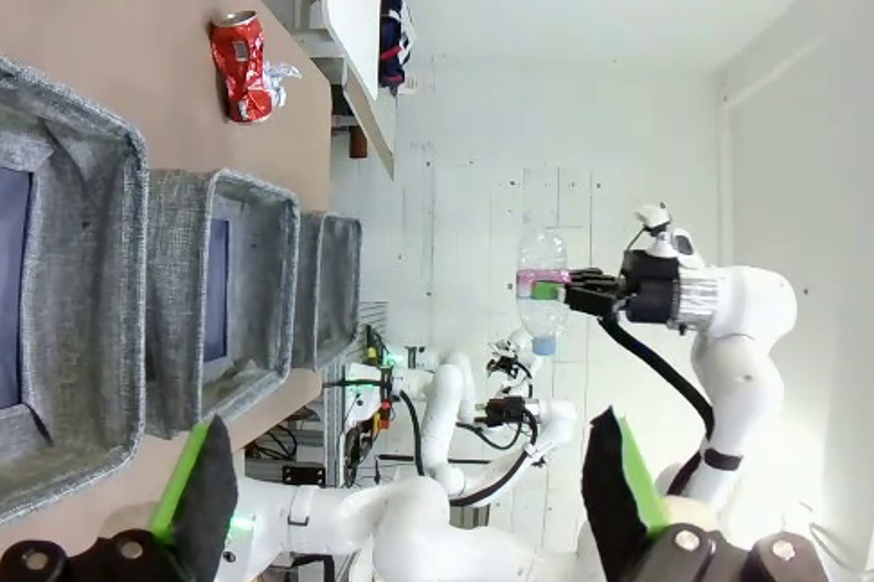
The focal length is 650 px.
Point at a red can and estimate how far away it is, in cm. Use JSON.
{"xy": [236, 33], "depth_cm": 67.2}
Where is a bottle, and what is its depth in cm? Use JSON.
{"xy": [540, 279], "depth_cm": 77.0}
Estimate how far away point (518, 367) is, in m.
2.807
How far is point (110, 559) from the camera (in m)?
0.091
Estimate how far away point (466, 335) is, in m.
3.422
